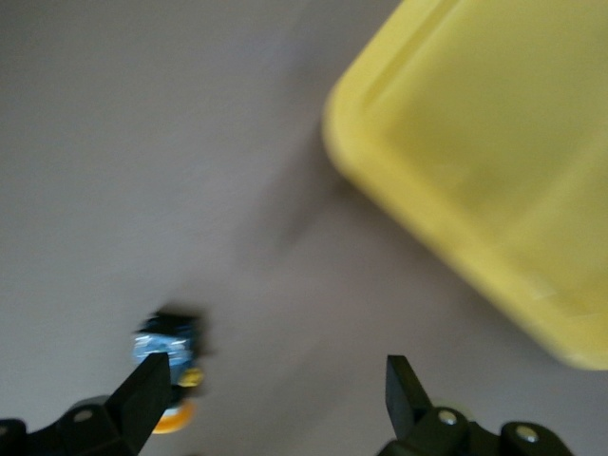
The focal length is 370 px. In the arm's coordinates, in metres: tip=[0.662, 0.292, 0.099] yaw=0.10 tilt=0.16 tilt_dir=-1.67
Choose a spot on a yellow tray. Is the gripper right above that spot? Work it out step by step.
Yellow tray: at (467, 118)
Going straight down, the gripper lands at: (294, 277)
Offset right in the picture: about 0.108 m
Offset up in the picture: about 0.106 m
Picture right, in the arm's axes = (cos(yaw), sin(yaw)) = (cos(0.10), sin(0.10)) = (0.995, 0.100)
Picture up, in the arm's axes = (-sin(yaw), cos(yaw)) = (-0.100, 0.995)
Move = offset right * picture right + offset up * picture up = 0.108 * (0.995, 0.100) + 0.106 * (-0.100, 0.995) = (0.097, 0.116) m
New position = tip + move = (0.662, 0.292) + (0.097, 0.116) = (0.759, 0.408) m
Length of the move = sqrt(0.097^2 + 0.116^2) = 0.151 m
Lined up (within 0.02 m)? 0.151 >= 0.02, so no
